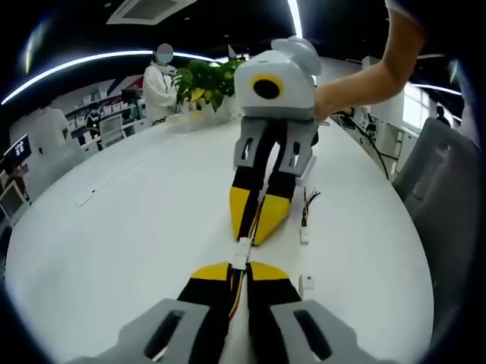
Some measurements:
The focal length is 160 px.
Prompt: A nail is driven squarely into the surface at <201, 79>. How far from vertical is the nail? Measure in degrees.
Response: Roughly 82 degrees

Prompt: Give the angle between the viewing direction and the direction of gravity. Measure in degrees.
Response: Roughly 59 degrees

